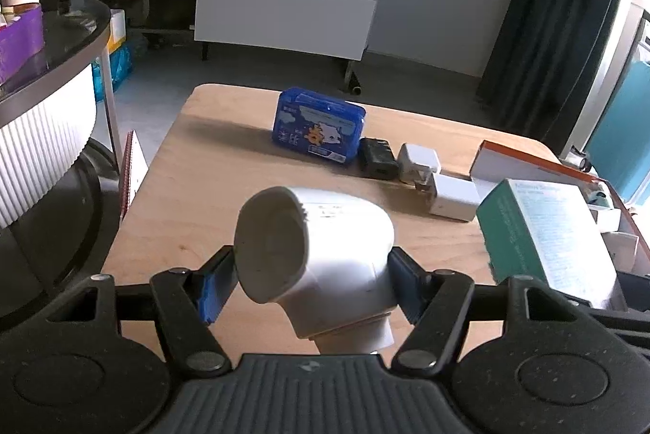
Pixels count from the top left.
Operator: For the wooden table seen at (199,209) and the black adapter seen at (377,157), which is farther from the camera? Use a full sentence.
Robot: Of the wooden table seen at (199,209) and the black adapter seen at (377,157), the more remote from the camera is the black adapter.
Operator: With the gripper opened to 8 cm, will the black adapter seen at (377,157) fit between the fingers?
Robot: Yes
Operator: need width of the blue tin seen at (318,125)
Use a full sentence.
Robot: The blue tin seen at (318,125) measures 5.5 cm across.
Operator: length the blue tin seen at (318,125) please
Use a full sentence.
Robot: The object referred to as the blue tin seen at (318,125) is roughly 8.0 cm long.
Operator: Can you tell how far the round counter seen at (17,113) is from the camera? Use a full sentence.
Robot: The image puts the round counter seen at (17,113) at a depth of 27.2 cm.
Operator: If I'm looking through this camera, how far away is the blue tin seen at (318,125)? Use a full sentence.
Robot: Relative to the camera, the blue tin seen at (318,125) sits at a depth of 32.0 cm.
